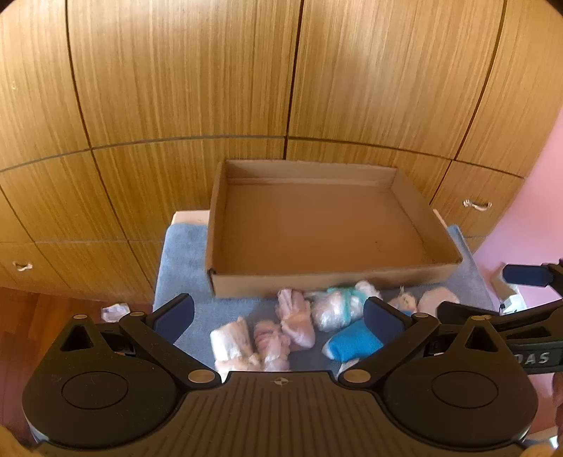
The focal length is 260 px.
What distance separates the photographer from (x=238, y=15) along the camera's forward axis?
22.5cm

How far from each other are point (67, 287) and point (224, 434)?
0.913 meters

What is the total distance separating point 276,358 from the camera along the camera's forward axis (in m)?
0.219

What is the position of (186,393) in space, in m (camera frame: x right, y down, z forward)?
(-0.023, 0.039, 0.052)

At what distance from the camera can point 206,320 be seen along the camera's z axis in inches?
10.42

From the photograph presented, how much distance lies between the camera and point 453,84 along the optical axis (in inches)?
12.49

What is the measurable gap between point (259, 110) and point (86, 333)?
335 millimetres

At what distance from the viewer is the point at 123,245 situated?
0.521 metres

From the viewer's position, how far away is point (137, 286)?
0.656 m

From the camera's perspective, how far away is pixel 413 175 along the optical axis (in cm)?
46.2

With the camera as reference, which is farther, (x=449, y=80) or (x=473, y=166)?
(x=473, y=166)

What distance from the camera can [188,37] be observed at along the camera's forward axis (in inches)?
9.22

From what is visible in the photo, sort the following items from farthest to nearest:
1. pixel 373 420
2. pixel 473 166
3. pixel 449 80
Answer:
pixel 473 166 > pixel 449 80 > pixel 373 420

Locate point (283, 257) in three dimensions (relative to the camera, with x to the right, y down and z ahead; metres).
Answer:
(0.005, 0.029, 0.334)

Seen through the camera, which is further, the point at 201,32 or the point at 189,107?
the point at 189,107

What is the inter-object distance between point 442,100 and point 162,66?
43.3cm

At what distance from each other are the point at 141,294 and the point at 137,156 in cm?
48.1
